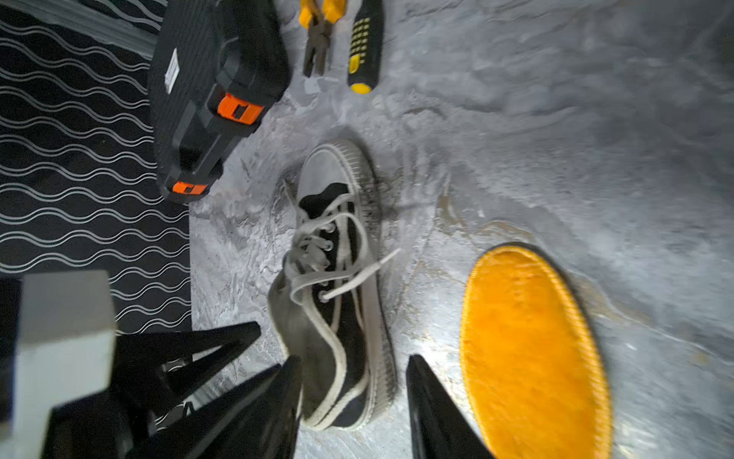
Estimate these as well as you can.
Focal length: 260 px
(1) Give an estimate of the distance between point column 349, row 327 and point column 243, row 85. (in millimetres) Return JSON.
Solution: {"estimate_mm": 285}
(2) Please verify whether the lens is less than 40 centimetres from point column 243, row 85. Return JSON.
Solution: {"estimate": true}
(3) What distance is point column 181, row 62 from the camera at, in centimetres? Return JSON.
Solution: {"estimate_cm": 39.6}
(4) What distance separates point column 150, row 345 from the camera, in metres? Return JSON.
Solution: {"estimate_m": 0.144}
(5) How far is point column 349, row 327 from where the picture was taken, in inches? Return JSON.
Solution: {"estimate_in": 8.3}
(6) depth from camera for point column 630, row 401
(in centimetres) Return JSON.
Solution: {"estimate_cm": 14.2}
